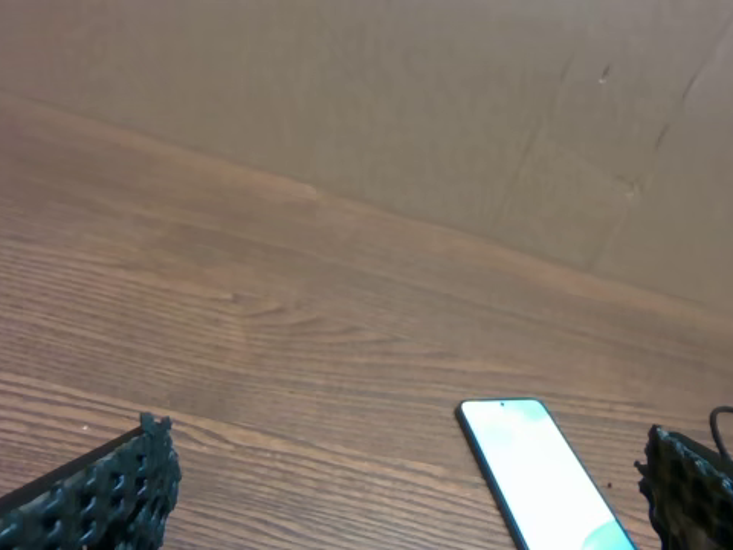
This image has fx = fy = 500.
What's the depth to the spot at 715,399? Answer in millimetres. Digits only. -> 455
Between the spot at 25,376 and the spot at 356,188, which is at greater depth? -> spot at 356,188
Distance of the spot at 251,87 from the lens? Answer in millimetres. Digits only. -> 566
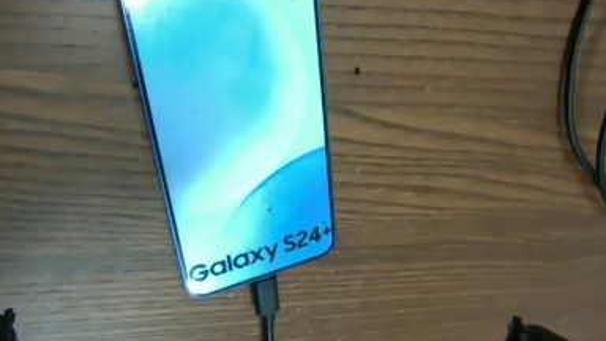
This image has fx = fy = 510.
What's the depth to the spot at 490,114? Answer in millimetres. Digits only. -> 280
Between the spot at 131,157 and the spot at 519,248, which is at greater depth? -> spot at 519,248
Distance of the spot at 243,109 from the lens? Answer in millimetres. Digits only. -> 207
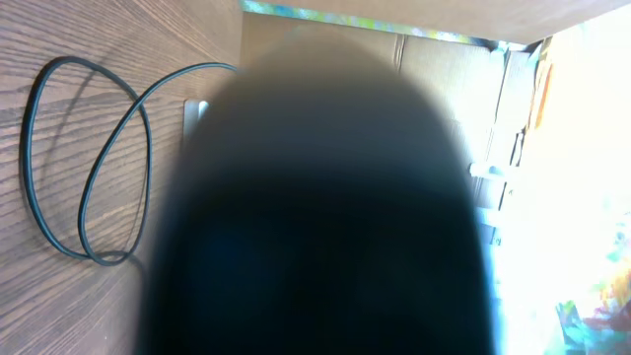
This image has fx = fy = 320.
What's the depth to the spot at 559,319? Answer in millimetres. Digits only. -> 1074
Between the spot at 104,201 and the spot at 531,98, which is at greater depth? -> spot at 531,98
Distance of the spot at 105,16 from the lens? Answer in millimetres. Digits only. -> 287
